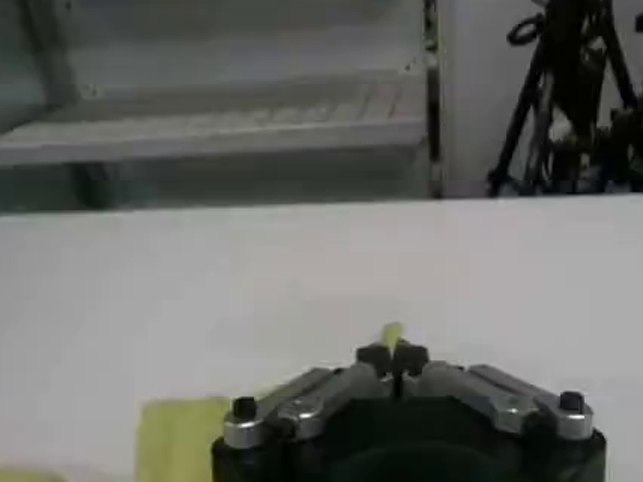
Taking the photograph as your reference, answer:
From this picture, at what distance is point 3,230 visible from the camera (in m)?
0.463

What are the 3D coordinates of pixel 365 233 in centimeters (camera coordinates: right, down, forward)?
(3.3, -0.5, 35.8)

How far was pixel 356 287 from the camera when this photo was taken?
0.298 m

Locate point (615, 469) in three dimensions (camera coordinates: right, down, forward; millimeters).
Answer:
(107, 83, 168)

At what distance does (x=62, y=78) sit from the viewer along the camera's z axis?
1.304m

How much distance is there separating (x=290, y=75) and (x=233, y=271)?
0.939 m

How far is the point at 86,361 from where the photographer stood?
27.8cm

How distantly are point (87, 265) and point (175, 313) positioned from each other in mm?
113

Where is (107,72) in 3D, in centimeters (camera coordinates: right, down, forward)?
(-51.7, -41.0, 128.5)

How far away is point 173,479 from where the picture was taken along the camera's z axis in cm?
19.9

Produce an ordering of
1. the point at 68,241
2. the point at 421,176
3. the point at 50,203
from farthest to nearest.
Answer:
the point at 50,203 > the point at 421,176 > the point at 68,241

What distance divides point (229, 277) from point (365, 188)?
3.049 feet

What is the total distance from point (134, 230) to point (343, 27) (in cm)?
84.8

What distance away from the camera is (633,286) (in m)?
0.257

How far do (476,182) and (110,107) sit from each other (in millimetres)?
891

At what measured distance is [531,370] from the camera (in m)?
0.217

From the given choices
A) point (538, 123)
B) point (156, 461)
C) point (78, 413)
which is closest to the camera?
point (156, 461)

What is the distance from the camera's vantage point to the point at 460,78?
1.167 metres

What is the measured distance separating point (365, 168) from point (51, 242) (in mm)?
865

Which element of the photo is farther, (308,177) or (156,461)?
(308,177)

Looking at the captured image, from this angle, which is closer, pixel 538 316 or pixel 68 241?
pixel 538 316

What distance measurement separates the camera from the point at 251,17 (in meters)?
1.142
